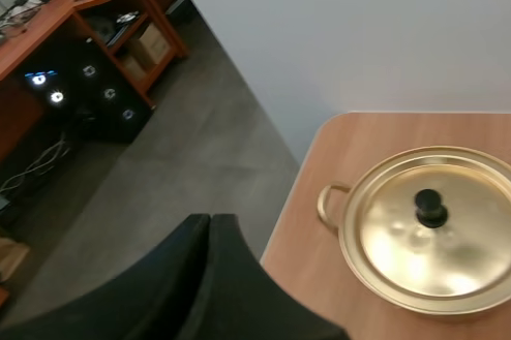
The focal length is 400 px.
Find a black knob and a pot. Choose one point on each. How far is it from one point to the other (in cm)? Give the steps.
Black knob: pixel (430, 210), depth ≈ 34.0 cm
Pot: pixel (442, 228), depth ≈ 34.6 cm
Difference across the image ≈ 2.2 cm
Depth difference = 34.6 − 34.0 = 0.6 cm
Straight-line distance = √(difference across the image² + depth difference²) = √(2.2² + 0.6²) = 2.3 cm
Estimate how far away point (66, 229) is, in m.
1.936
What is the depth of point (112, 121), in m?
2.245
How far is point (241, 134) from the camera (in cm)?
187.3
